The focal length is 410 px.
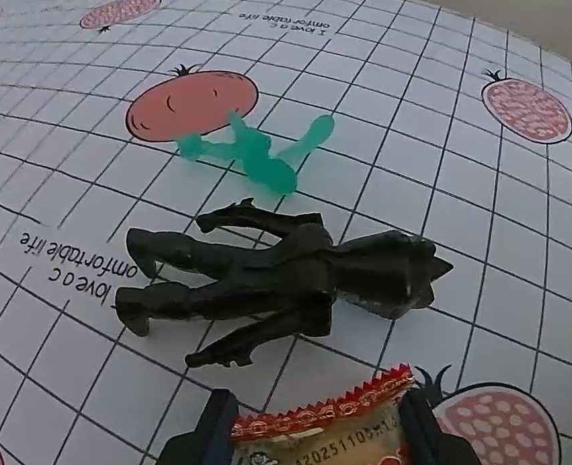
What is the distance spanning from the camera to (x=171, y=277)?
0.149m

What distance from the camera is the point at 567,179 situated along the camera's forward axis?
18.3 centimetres

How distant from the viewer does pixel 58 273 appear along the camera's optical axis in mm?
151

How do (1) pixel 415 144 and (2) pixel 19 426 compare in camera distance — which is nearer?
(2) pixel 19 426

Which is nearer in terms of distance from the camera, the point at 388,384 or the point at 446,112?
the point at 388,384

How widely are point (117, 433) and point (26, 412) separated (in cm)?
4.0

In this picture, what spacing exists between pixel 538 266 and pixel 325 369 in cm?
10.2

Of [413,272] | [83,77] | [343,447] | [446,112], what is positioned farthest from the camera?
[83,77]

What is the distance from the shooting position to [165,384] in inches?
4.95

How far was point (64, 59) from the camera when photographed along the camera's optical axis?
0.835 ft

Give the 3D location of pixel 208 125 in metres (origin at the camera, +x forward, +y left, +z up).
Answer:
(0.198, 0.038, 0.053)

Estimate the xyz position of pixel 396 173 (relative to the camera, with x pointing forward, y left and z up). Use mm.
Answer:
(179, -49, 27)

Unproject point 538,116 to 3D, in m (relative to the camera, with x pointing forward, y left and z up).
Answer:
(0.213, -0.150, 0.077)

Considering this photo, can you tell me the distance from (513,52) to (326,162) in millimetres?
199

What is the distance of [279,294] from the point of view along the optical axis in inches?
4.76

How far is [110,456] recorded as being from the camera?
0.111m

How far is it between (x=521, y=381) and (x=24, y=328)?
190 millimetres

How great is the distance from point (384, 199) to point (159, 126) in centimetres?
11.6

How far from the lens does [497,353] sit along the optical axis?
130mm

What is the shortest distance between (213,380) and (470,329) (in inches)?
3.64

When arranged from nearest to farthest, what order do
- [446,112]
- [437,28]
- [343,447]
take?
1. [343,447]
2. [446,112]
3. [437,28]

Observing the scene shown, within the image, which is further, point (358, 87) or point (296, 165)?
point (358, 87)

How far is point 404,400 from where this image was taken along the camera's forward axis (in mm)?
102
